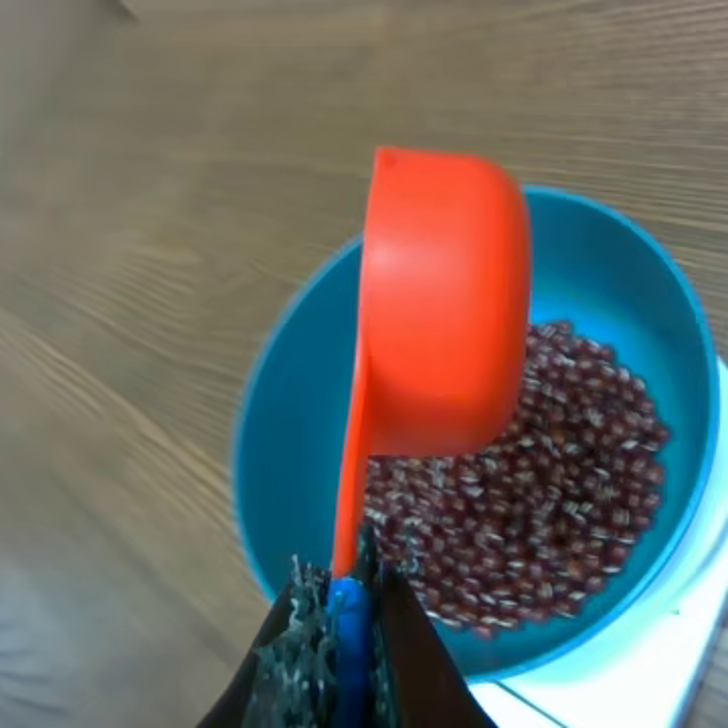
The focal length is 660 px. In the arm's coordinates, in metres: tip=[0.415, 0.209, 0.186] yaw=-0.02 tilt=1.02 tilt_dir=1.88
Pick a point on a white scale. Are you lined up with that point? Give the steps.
White scale: at (621, 684)
Where the gripper would land if it went straight down: (541, 657)
Gap right in the image ≈ 0.008 m
Gap up in the image ≈ -0.003 m
Image right, in the arm's axes = (cos(yaw), sin(yaw)) = (cos(-0.02), sin(-0.02)) = (1.000, -0.020)
Image up, in the arm's axes = (-sin(yaw), cos(yaw)) = (0.020, 1.000)
Move = gap right * image right + gap up * image up = 0.008 * (1.000, -0.020) + (-0.003) * (0.020, 1.000) = (0.008, -0.003) m
Goal = tip + move = (0.415, 0.209) + (0.008, -0.003) = (0.423, 0.206) m
Length of the move = sqrt(0.008^2 + (-0.003)^2) = 0.009 m
Lined up (within 0.02 m)? 0.009 < 0.02, so yes
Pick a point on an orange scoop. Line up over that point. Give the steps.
Orange scoop: at (445, 229)
Where the gripper would land if it went straight down: (541, 657)
Gap right in the image ≈ 0.018 m, ignoring height (the point only appears left of the landing spot because of the viewpoint)
Gap up in the image ≈ 0.058 m
Image right, in the arm's axes = (cos(yaw), sin(yaw)) = (cos(-0.02), sin(-0.02)) = (1.000, -0.020)
Image up, in the arm's axes = (-sin(yaw), cos(yaw)) = (0.020, 1.000)
Move = gap right * image right + gap up * image up = 0.018 * (1.000, -0.020) + 0.058 * (0.020, 1.000) = (0.019, 0.058) m
Goal = tip + move = (0.415, 0.209) + (0.019, 0.058) = (0.434, 0.267) m
Length of the move = sqrt(0.019^2 + 0.058^2) = 0.061 m
Lined up before moving (within 0.02 m)? 0.061 >= 0.02, so no
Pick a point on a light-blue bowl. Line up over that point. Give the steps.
Light-blue bowl: at (611, 284)
Where the gripper would land if it went straight down: (541, 657)
Gap right in the image ≈ 0.034 m
Gap up in the image ≈ 0.125 m
Image right, in the arm's axes = (cos(yaw), sin(yaw)) = (cos(-0.02), sin(-0.02)) = (1.000, -0.020)
Image up, in the arm's axes = (-sin(yaw), cos(yaw)) = (0.020, 1.000)
Move = gap right * image right + gap up * image up = 0.034 * (1.000, -0.020) + 0.125 * (0.020, 1.000) = (0.037, 0.124) m
Goal = tip + move = (0.415, 0.209) + (0.037, 0.124) = (0.452, 0.333) m
Length of the move = sqrt(0.037^2 + 0.124^2) = 0.129 m
Lined up before moving (within 0.02 m)? 0.129 >= 0.02, so no
